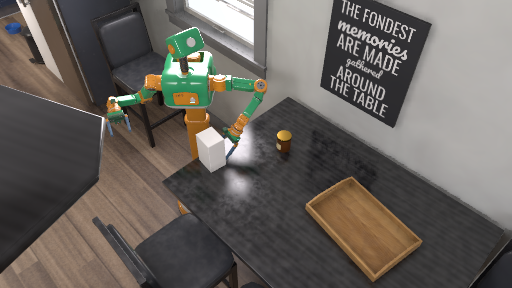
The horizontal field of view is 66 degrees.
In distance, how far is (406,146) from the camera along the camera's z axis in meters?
2.136

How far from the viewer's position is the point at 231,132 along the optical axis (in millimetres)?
2089

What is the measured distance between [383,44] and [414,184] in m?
0.751

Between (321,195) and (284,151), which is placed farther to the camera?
(284,151)

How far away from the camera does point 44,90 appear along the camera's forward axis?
4008 mm

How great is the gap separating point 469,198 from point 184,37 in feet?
5.349

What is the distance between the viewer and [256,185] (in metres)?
2.070

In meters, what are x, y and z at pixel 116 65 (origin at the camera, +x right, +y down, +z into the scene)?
(-1.130, -0.636, 3.199)

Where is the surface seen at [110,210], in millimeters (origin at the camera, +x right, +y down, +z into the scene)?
(-1114, 509, 3024)

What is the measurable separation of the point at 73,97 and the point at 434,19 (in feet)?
11.255

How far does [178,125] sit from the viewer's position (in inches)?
144.47

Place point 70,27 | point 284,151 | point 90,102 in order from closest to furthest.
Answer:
point 284,151 < point 70,27 < point 90,102

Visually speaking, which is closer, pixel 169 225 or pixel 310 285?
pixel 310 285

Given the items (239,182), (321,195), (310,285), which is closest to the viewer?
(310,285)

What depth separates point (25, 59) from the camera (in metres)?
4.376

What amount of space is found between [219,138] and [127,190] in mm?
1462

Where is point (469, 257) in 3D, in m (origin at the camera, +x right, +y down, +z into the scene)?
(0.971, 0.516, 1.796)

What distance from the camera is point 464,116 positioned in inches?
70.68

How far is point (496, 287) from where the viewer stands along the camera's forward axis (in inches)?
72.98

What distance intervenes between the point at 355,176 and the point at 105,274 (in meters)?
1.793

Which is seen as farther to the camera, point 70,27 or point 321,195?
point 70,27

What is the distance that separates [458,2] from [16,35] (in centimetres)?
488.2

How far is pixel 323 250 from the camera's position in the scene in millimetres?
1816
